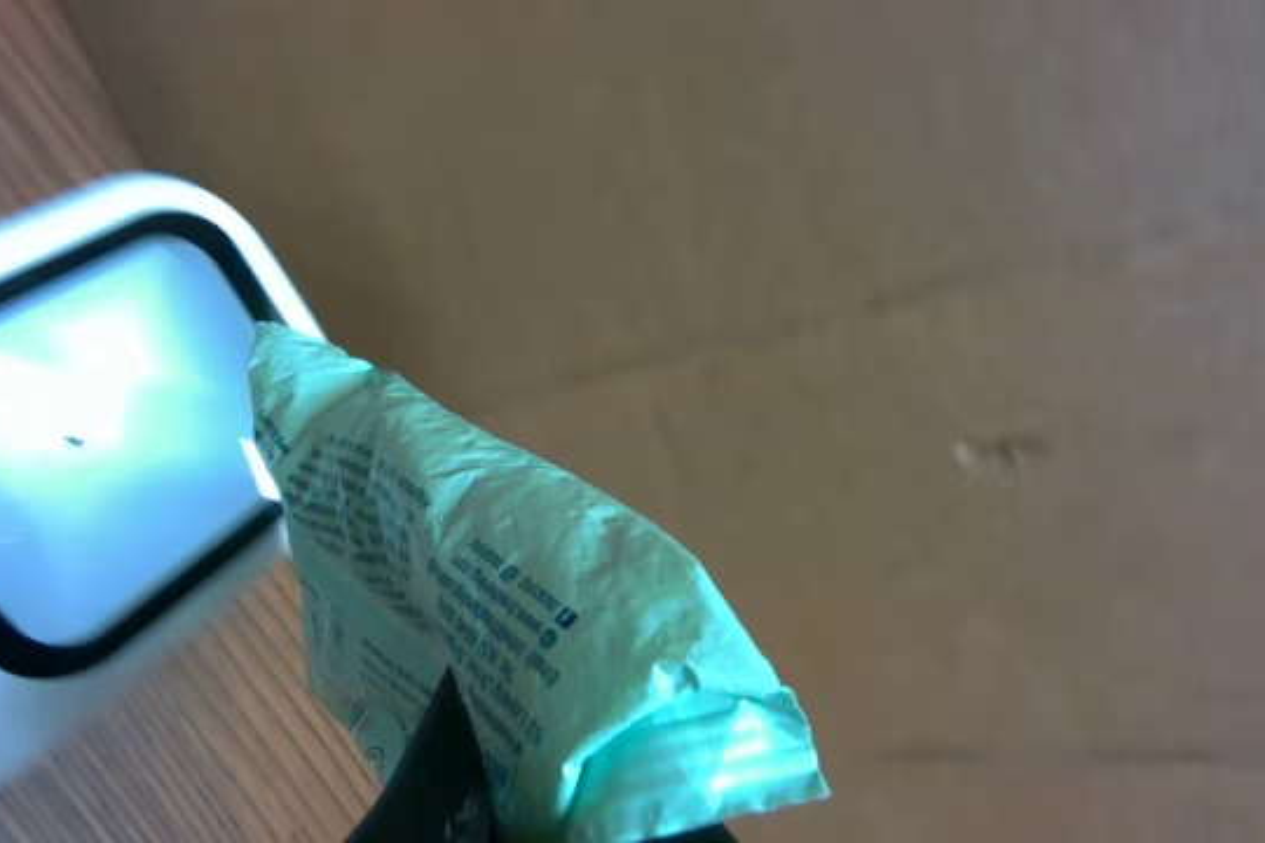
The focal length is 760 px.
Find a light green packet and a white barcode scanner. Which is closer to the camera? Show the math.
Light green packet: pixel (504, 584), depth: about 7.9 cm
White barcode scanner: pixel (36, 469), depth: about 14.5 cm
Depths: 7.9 < 14.5
Closer: light green packet
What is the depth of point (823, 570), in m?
0.225
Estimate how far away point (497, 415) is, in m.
0.257
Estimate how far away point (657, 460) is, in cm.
23.6
